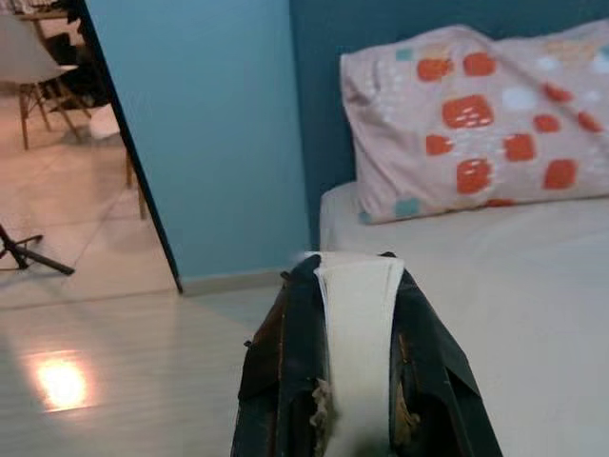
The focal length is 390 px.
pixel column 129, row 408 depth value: 93.7 cm
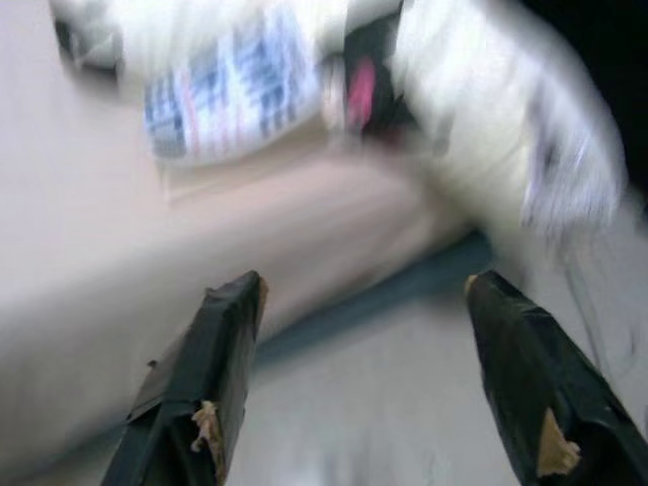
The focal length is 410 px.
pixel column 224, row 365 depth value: 7.0 cm
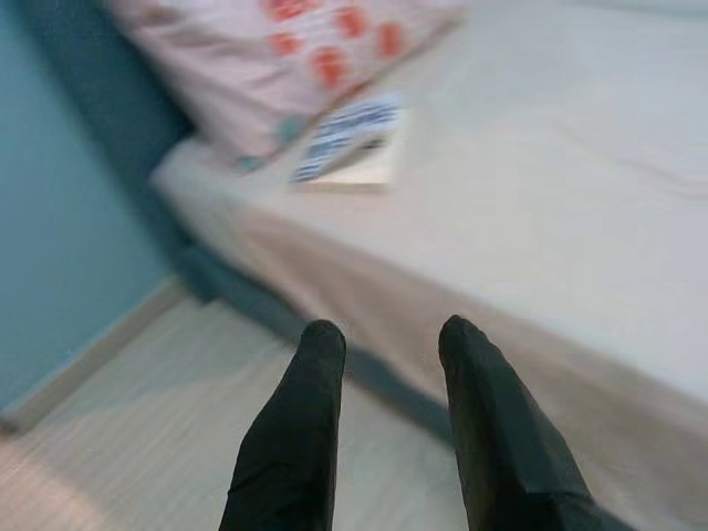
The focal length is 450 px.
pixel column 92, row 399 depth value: 94.6 cm
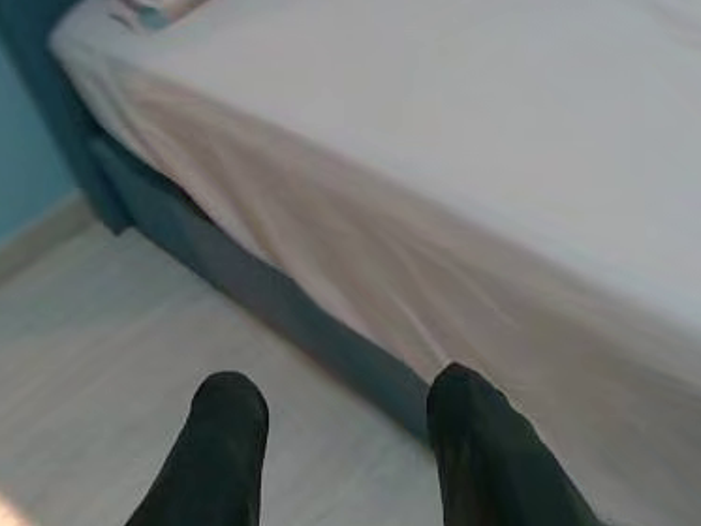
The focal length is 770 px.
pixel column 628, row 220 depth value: 54.2 cm
